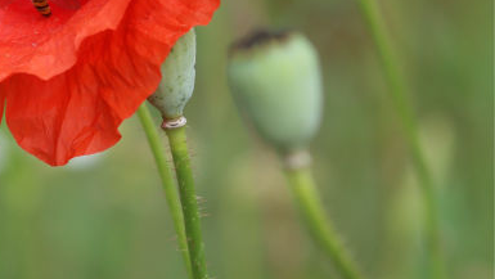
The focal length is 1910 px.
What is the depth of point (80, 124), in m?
0.226
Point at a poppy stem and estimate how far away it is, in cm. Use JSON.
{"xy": [412, 142], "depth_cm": 25.8}
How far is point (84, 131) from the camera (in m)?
0.226
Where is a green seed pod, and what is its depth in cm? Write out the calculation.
Position in the image: (278, 86)
Edges: (257, 31), (301, 149)
Span in the image = √((301 − 257)² + (149 − 31)²) = 126 px
Physical span ≈ 1.7 cm
Distance = focal length × physical span ÷ span in the image = 1910 × 1.7 ÷ 126 = 25.8 cm
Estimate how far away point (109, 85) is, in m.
0.221
